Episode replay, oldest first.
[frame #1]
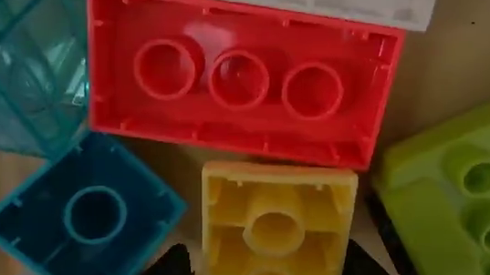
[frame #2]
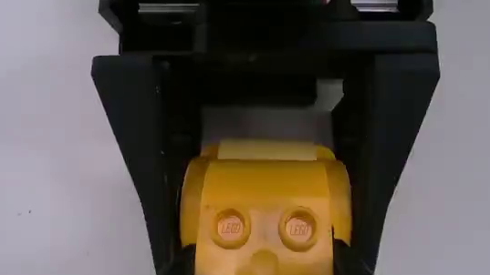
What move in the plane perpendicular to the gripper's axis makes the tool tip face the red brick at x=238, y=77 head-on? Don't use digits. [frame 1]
One centimetre left; five centimetres up.

